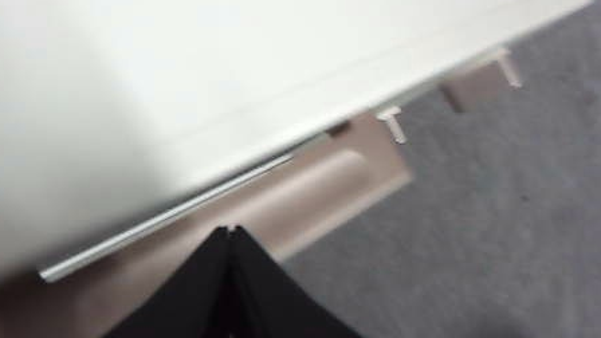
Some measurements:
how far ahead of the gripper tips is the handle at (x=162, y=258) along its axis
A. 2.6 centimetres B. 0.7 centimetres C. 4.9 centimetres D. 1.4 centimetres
A.
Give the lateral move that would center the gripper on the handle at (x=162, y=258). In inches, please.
0.7 inches left
